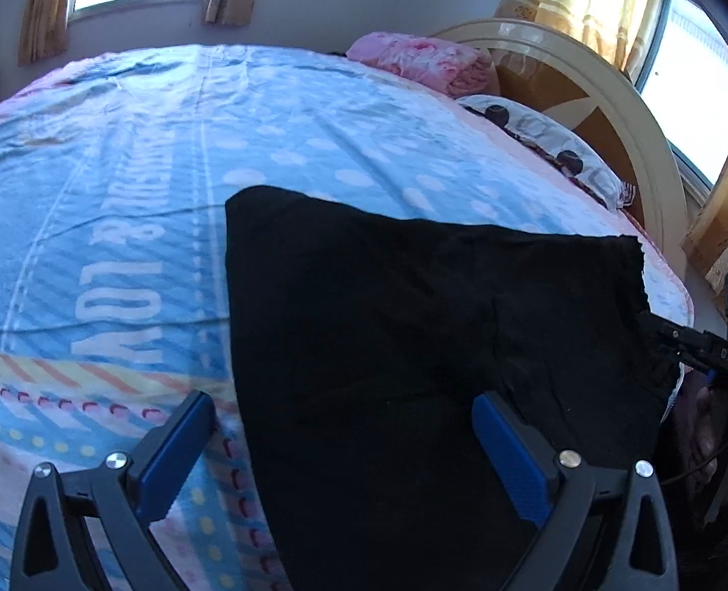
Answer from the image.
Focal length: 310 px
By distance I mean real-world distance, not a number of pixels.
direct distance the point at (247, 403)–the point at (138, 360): 5.1 centimetres.
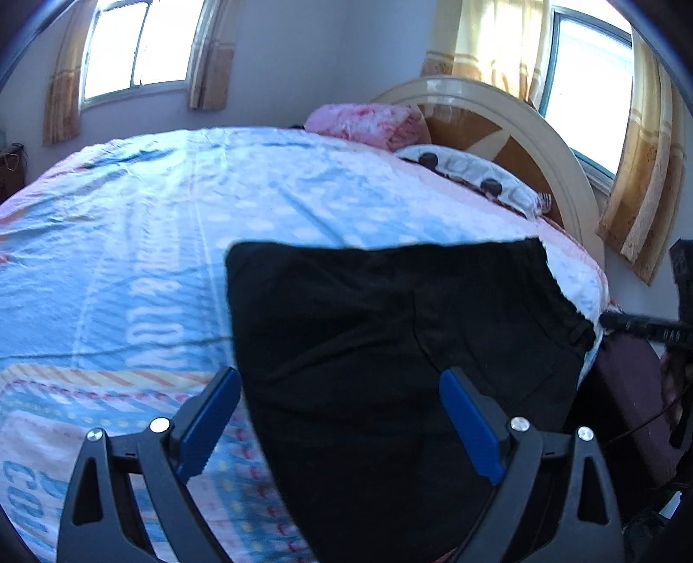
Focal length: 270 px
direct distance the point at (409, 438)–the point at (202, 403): 10.6 centimetres.
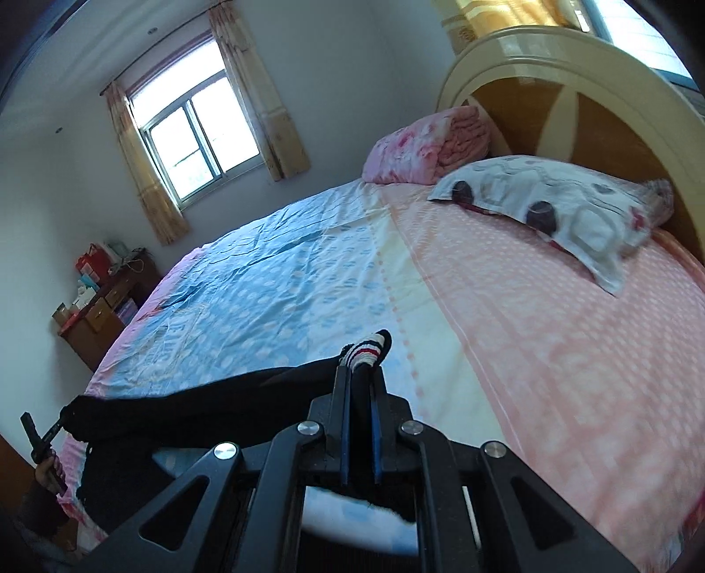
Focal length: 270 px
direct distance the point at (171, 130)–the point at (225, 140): 59.2 centimetres.
